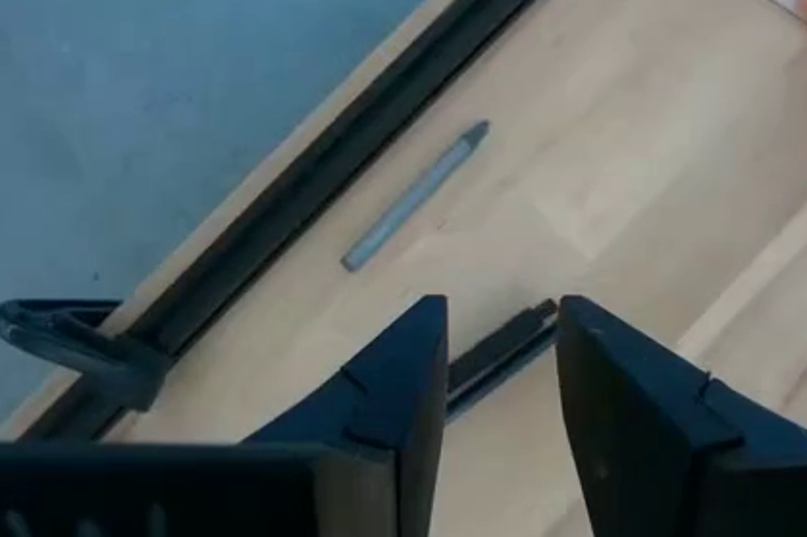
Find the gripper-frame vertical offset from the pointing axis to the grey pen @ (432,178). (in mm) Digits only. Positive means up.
-20
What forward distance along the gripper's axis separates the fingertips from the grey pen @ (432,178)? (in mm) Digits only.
164
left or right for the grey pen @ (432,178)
left
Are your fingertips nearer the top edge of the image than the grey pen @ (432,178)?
no
